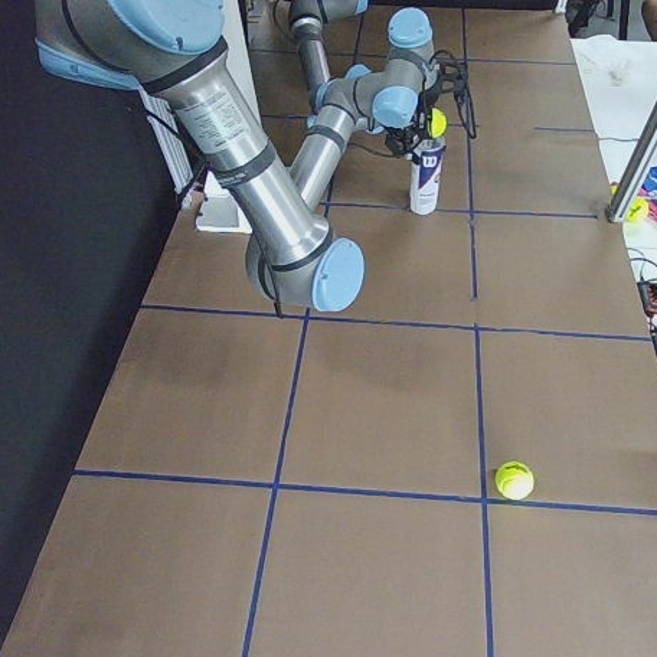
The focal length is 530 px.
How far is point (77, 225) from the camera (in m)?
1.130
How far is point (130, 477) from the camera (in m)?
1.034
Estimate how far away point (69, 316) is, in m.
1.135
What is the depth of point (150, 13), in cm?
54.0
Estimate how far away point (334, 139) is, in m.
1.006
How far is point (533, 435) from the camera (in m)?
1.085
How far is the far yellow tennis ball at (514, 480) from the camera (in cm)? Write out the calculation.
Endpoints: (501, 467), (527, 493)
Physical span ≈ 6.8 cm
Apparent span = √((527 − 501)² + (493 − 467)²) = 37 px
Distance = focal length × physical span ÷ apparent span = 530 × 6.8 ÷ 37 = 97.4 cm
